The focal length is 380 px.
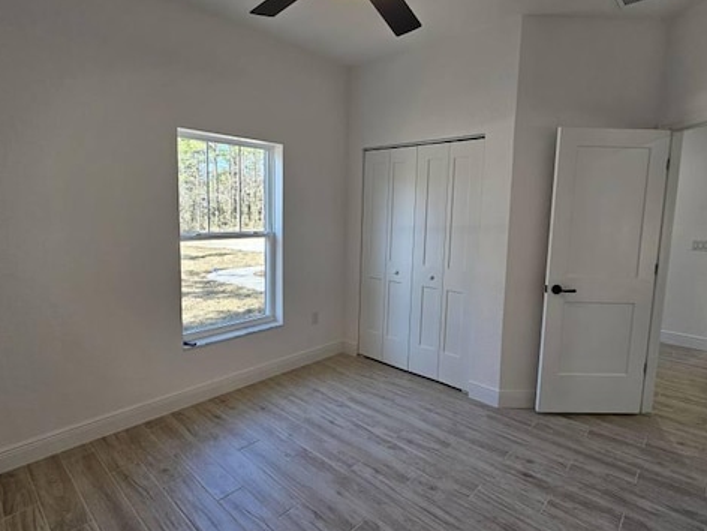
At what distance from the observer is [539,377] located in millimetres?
2918

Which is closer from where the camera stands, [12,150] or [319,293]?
[12,150]

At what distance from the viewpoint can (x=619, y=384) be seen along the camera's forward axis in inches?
115

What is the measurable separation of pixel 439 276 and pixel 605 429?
1.57m

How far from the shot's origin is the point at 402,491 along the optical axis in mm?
2115

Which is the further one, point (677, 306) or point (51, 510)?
point (677, 306)

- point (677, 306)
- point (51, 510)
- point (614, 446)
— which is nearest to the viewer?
point (51, 510)

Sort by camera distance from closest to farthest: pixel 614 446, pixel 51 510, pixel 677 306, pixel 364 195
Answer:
pixel 51 510 < pixel 614 446 < pixel 364 195 < pixel 677 306

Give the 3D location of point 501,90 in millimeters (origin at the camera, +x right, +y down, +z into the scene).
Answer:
(1098, -1310, 2807)

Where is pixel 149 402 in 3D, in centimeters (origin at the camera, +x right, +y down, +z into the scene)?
(-144, 95, 272)

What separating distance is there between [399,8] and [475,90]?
4.50ft

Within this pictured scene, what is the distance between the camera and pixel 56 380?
230 centimetres

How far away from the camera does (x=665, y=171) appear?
2.67 m

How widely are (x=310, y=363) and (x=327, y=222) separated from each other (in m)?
1.39

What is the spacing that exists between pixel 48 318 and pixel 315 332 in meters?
2.14

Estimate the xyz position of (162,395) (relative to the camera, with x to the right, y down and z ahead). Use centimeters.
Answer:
(-138, 92, 279)

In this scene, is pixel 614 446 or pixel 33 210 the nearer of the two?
pixel 33 210

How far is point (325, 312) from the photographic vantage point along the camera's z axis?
12.8 ft

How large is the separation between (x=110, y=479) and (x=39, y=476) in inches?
15.6

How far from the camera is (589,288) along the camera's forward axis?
2820mm

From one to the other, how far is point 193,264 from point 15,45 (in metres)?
1.64

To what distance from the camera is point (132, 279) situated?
255cm

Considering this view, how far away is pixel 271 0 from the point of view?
1839 millimetres
